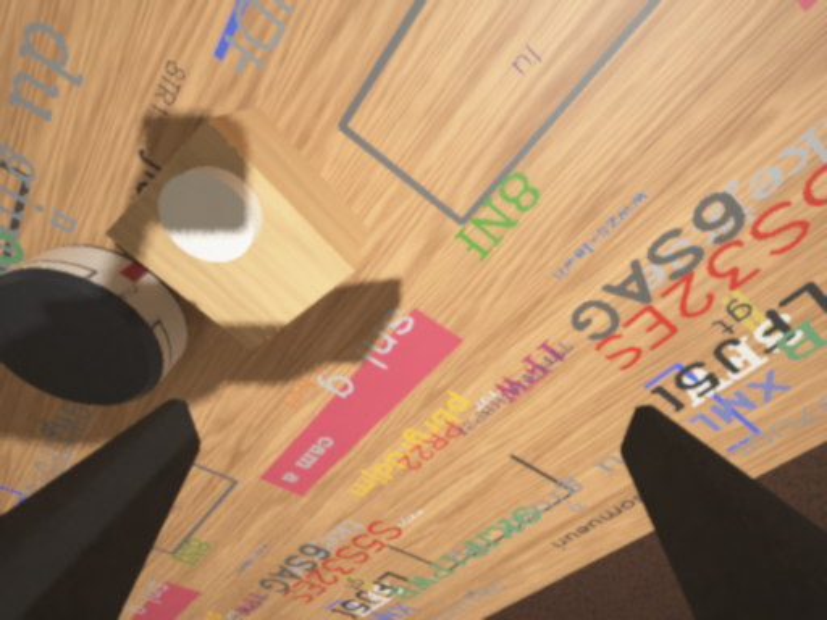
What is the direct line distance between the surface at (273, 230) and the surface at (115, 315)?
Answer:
0.102 meters.
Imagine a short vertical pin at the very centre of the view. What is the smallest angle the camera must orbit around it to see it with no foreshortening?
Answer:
59 degrees.
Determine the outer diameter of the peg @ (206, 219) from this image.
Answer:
0.031 meters.
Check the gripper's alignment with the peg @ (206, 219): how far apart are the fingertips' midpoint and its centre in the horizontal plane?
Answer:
0.074 meters.
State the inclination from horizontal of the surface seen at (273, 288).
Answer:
0 degrees.
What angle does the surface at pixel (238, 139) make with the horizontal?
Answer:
89 degrees.
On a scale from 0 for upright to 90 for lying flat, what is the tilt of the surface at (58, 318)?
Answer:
90 degrees.
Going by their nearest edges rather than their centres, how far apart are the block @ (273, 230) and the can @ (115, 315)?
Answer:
0.042 meters.
